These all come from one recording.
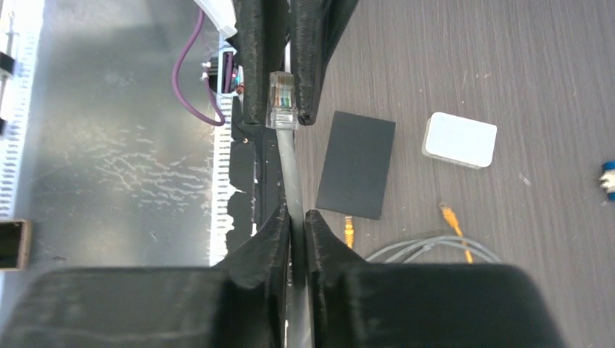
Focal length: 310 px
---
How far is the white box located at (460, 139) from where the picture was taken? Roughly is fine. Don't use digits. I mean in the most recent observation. forty-nine centimetres
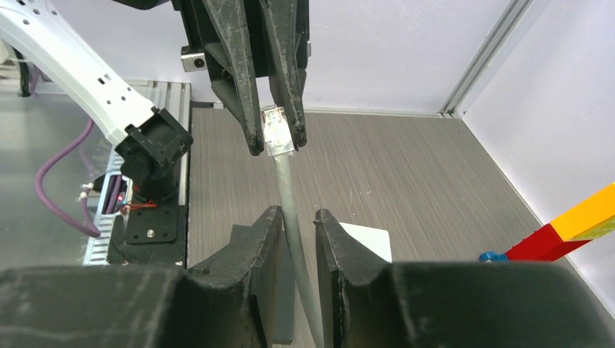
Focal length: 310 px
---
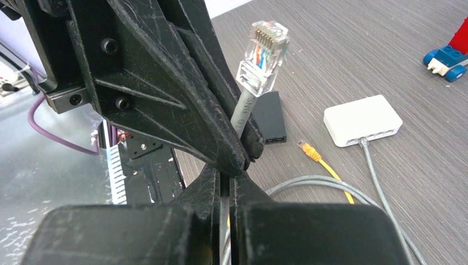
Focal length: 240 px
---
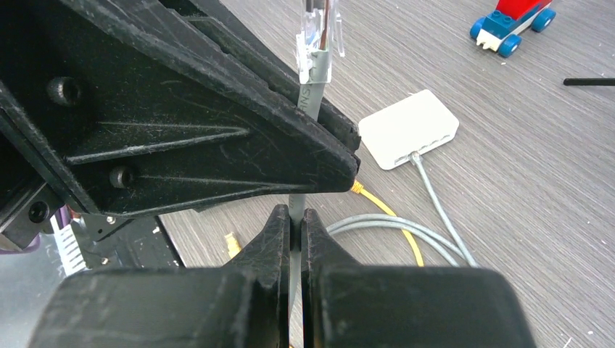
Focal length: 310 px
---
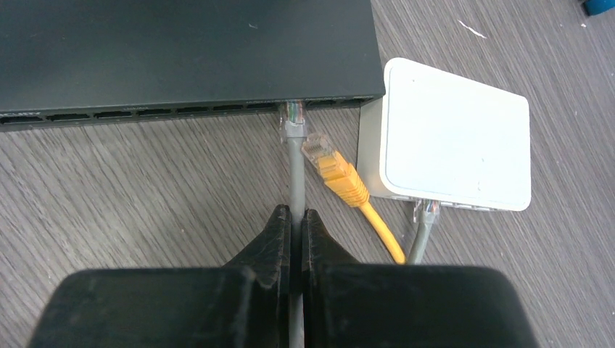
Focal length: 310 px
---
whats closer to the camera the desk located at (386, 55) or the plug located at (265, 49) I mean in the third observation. the plug
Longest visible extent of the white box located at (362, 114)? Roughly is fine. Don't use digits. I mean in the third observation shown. eleven centimetres
